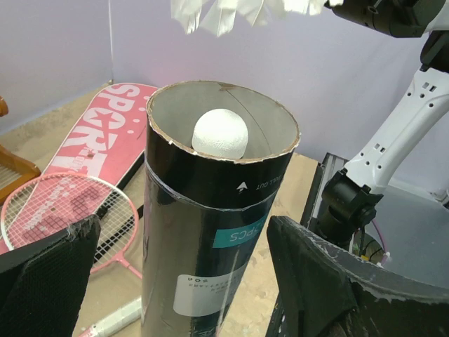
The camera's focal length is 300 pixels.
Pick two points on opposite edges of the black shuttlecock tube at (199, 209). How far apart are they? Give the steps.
Real size ≈ 6.1 cm
Endpoints: (145, 208), (268, 211)
Apparent size = sqrt((268 - 145)^2 + (211 - 208)^2) = 123 px
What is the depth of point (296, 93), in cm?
78.2
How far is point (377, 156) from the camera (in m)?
0.475
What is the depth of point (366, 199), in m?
0.489
